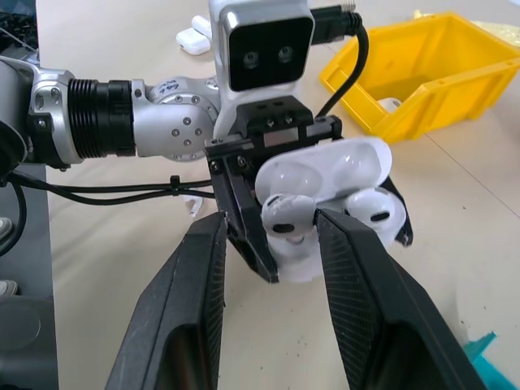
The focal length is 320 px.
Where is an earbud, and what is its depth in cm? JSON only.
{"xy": [288, 214], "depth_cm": 11.7}
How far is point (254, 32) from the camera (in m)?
0.144
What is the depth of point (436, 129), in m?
0.391
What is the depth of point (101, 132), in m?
0.219
